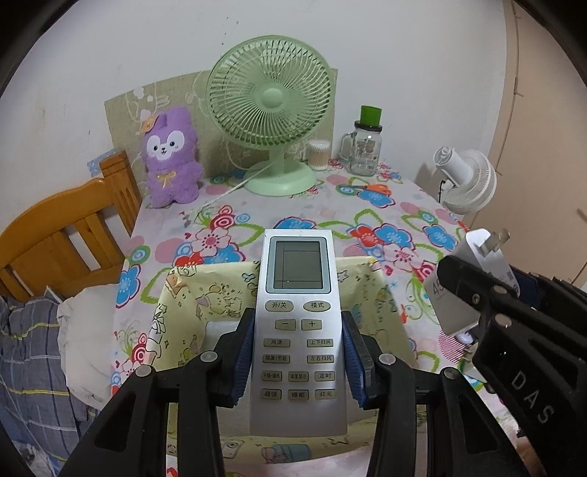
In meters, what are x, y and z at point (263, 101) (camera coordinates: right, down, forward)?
(-0.050, -0.238, 0.284)

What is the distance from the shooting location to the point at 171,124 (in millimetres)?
372

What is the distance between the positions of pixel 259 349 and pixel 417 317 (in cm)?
24.4

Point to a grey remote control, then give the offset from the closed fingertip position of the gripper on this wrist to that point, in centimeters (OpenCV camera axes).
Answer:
(297, 323), offset (0.1, -0.2, -2.4)

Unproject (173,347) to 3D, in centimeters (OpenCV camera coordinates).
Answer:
(-10.3, 7.6, 15.9)

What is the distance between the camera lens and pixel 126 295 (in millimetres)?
273

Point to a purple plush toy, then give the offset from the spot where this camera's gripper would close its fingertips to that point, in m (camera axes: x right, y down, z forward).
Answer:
(171, 158), offset (-0.256, -0.237, 0.251)

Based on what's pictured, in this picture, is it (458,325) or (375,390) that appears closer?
(375,390)

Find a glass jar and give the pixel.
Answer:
(363, 150)

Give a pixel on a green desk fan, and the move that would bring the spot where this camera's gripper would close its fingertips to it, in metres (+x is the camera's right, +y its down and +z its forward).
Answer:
[270,110], offset (-0.040, -0.264, 0.169)

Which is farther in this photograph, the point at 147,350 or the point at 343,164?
the point at 343,164

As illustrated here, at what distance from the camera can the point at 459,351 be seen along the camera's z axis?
21.9 cm

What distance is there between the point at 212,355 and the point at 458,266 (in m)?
0.122

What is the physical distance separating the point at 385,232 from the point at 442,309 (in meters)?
0.289

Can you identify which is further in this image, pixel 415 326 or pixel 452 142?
pixel 452 142

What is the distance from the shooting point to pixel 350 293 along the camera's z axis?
8.82 inches

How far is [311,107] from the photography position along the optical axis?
1.043ft

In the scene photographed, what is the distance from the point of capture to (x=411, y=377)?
0.064 meters

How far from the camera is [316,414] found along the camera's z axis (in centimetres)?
8.1

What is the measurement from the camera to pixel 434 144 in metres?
0.723

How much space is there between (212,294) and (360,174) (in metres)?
0.488

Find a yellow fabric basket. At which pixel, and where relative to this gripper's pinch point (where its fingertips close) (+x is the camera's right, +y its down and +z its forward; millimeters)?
(206, 294), offset (-88, 3, 78)
